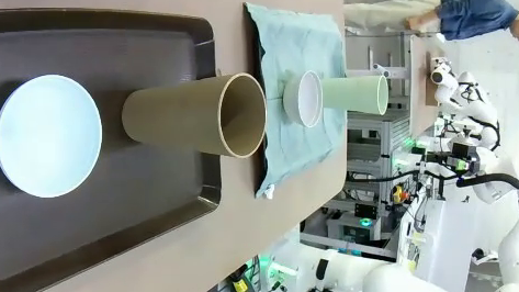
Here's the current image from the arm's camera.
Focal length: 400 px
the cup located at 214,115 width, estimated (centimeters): 7
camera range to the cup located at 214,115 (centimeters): 37
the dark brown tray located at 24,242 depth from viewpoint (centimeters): 38
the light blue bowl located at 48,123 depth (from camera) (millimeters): 344
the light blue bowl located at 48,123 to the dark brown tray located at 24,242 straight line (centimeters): 13
